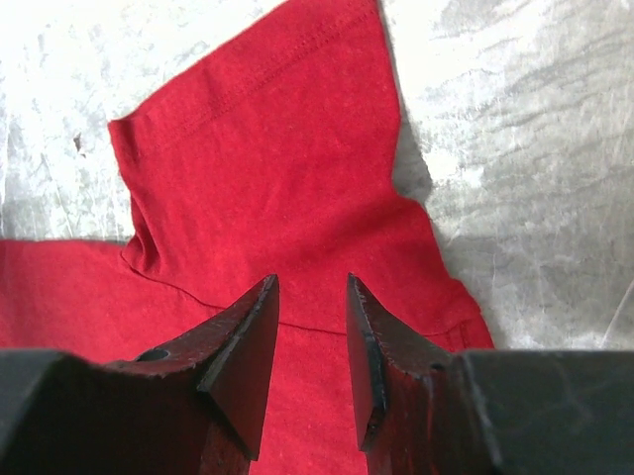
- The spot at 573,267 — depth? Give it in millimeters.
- It's about 138 millimeters away.
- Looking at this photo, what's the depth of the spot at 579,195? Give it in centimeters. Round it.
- I'd estimate 13 centimeters.
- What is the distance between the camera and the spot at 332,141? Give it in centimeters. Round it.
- Around 17 centimeters.
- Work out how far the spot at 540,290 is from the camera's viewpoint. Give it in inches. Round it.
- Its depth is about 6 inches.
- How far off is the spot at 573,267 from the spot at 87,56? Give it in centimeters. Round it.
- Estimated: 31 centimeters.
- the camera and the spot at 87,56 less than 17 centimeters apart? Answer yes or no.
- No
